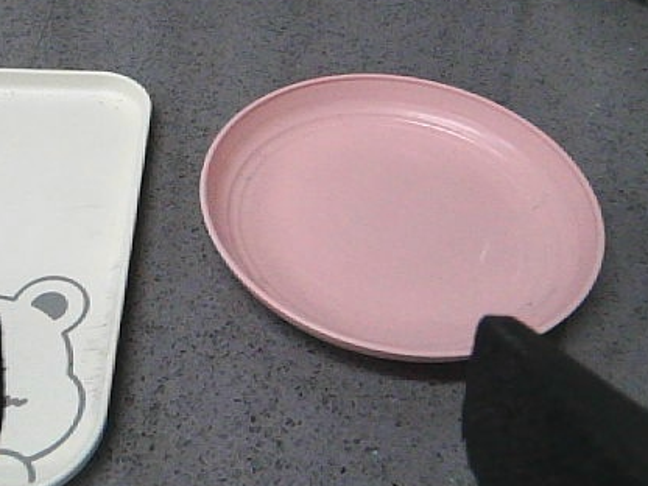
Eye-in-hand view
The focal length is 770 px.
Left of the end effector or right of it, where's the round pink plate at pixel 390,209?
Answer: right
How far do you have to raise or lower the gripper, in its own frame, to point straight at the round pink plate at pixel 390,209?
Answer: 9.3 centimeters down
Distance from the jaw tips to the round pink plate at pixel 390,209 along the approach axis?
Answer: 27.7 centimeters
